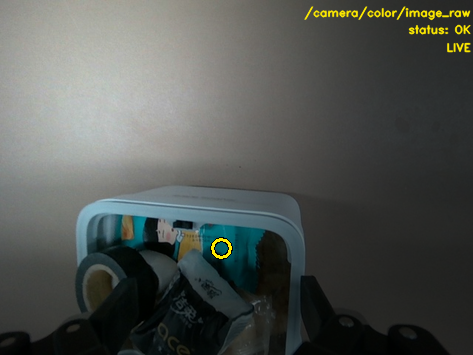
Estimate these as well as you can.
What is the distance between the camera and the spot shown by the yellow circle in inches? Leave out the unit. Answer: 7.3
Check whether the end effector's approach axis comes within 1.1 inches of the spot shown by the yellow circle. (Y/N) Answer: Y
